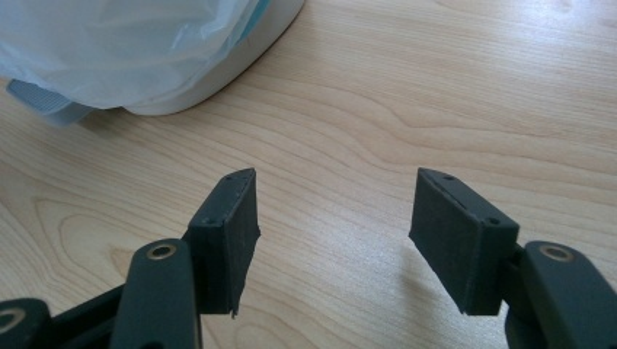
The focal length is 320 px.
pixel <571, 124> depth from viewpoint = 146 millimeters
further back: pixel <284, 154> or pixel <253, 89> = pixel <253, 89>
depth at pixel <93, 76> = 143 millimeters
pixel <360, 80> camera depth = 186 millimeters
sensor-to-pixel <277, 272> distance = 134 millimeters
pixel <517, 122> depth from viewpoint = 151 millimeters
